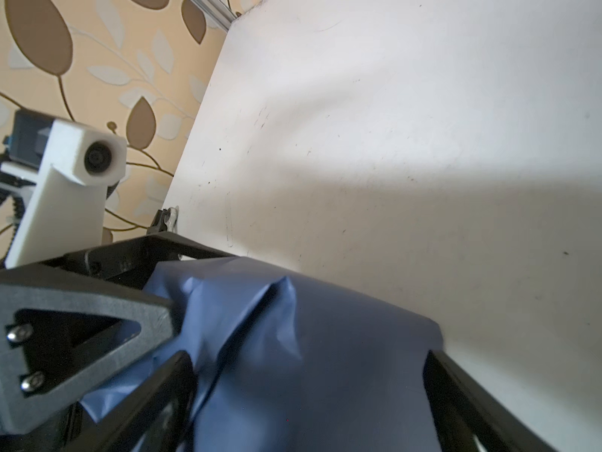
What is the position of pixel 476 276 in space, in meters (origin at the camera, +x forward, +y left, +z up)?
(0.151, -0.106, -0.028)

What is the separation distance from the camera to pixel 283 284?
0.087 meters

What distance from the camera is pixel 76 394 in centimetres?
11.6

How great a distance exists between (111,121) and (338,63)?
54.6 centimetres

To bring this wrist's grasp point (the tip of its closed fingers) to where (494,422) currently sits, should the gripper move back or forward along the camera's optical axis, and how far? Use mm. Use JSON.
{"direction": "back", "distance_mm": 39}

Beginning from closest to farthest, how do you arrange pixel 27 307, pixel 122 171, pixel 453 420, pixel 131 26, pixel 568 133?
1. pixel 453 420
2. pixel 27 307
3. pixel 568 133
4. pixel 122 171
5. pixel 131 26

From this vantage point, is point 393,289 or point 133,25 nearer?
point 393,289

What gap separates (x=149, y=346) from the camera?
113 millimetres

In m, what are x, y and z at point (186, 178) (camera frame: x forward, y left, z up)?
(0.540, 0.243, 0.094)

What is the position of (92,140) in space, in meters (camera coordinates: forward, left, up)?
(0.153, 0.125, 0.048)

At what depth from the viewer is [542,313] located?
0.421 ft

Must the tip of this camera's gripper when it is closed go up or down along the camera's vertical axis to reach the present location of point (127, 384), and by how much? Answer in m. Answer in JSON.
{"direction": "down", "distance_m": 0.021}

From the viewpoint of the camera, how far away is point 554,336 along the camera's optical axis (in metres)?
0.124

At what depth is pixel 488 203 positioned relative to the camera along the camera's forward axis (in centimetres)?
15.6

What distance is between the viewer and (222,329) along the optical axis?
0.088m

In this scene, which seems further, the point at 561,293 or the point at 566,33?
the point at 566,33

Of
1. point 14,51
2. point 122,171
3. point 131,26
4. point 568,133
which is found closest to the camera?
point 568,133

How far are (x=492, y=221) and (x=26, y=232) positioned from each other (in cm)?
27.4

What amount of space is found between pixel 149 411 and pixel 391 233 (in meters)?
0.170

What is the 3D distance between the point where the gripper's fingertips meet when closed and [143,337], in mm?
74

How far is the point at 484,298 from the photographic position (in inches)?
5.74

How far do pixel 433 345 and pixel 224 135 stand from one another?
442mm

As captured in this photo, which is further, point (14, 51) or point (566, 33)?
point (14, 51)

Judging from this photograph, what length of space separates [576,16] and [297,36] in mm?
320

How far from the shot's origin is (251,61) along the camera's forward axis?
1.551ft

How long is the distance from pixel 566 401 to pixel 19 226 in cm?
31.5

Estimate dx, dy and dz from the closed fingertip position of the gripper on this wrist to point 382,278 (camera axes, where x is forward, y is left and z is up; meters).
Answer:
(0.093, -0.059, 0.012)
